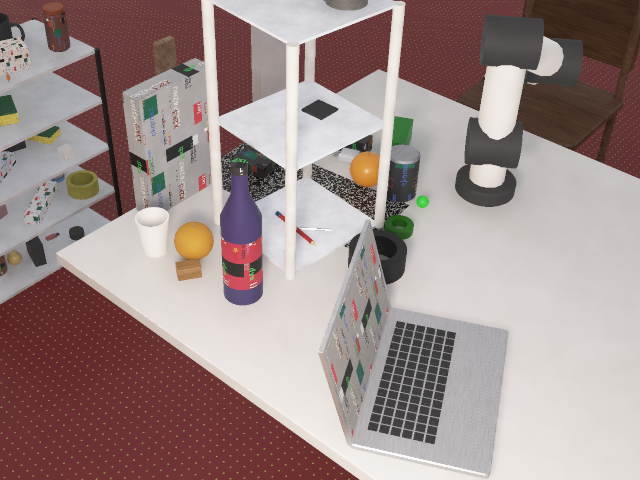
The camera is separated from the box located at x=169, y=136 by 1.8 meters.
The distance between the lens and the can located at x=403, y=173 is 1.9 meters.
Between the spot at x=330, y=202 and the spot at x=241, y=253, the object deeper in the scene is the spot at x=330, y=202.
